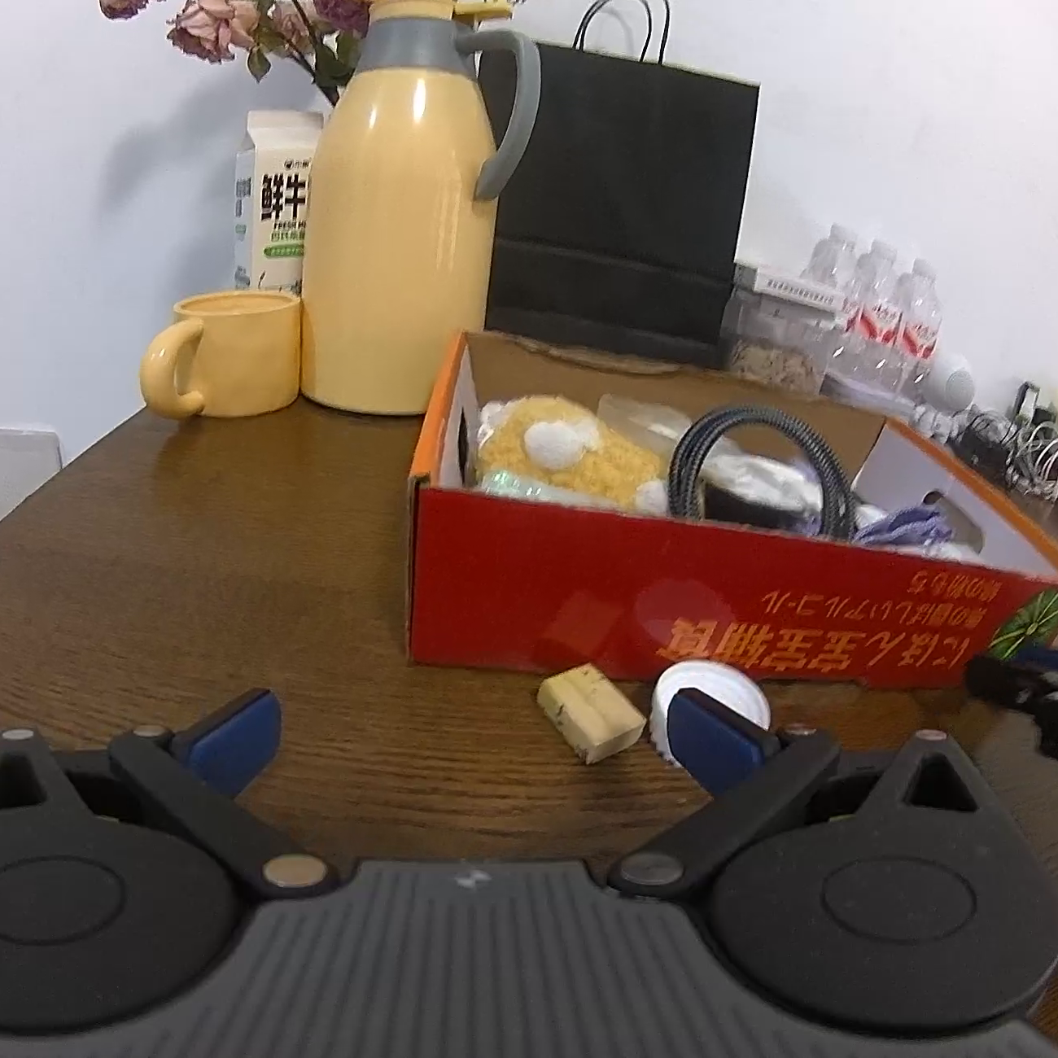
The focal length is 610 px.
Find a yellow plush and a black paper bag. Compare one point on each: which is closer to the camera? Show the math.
Yellow plush: pixel (544, 439), depth ≈ 23.4 cm
Black paper bag: pixel (621, 203), depth ≈ 46.7 cm
Comparison: 23.4 < 46.7
Closer to the camera: yellow plush
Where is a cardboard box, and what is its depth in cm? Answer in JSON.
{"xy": [512, 582], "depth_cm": 18.9}
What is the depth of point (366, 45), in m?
0.316
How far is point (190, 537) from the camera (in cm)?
26.5
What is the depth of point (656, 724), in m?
0.186
